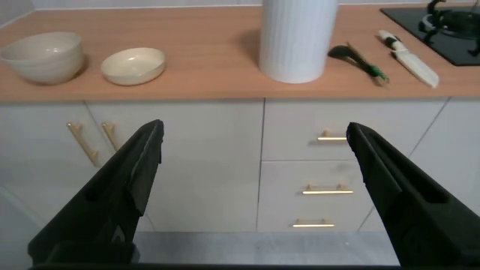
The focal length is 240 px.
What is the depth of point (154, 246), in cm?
102.3
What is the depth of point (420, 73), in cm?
52.1
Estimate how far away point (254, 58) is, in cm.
60.8
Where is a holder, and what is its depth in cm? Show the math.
Position in the image: (298, 39)
Opposite edges: (260, 38), (329, 42)
Size in pixels = √((329 − 260)² + (42 − 38)²) = 69 px
Real size ≈ 13.8 cm
Distance from the camera = focal length × real size ÷ size in pixels = 240 × 13.8 ÷ 69 = 48.0 cm
